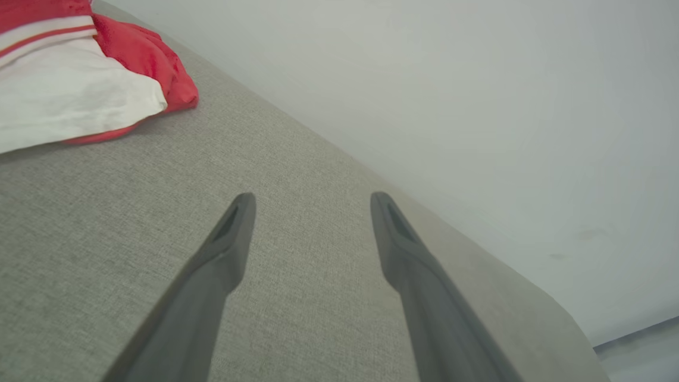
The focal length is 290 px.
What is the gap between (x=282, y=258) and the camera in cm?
24.2

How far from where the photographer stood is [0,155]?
0.160m

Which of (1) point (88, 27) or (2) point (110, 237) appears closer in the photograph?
(2) point (110, 237)

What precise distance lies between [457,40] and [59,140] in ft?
1.918

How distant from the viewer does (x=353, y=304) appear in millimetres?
256

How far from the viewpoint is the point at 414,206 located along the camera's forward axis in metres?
0.485

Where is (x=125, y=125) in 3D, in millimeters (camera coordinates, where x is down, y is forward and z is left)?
(-52, 218, 170)

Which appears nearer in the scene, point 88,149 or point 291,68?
point 88,149

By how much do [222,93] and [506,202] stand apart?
0.679 m

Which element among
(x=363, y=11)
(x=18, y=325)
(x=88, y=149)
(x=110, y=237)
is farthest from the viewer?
(x=363, y=11)

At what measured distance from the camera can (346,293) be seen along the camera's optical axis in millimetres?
260

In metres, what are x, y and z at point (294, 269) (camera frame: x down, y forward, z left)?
(0.065, 0.242, 0.037)

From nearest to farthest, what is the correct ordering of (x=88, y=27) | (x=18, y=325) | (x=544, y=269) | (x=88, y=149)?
(x=18, y=325)
(x=88, y=149)
(x=88, y=27)
(x=544, y=269)

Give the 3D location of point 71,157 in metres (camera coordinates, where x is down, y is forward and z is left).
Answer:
(-0.023, 0.187, 0.187)

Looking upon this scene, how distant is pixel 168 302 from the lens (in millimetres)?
62

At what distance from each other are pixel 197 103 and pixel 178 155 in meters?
0.084

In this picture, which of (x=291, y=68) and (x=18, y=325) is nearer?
(x=18, y=325)

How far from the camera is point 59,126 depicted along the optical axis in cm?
17.9

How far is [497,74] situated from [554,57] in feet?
0.327

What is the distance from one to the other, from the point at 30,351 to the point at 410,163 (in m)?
0.654

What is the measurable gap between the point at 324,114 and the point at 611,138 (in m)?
0.604

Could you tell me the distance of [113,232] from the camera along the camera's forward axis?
0.578 feet

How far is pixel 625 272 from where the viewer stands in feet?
2.715
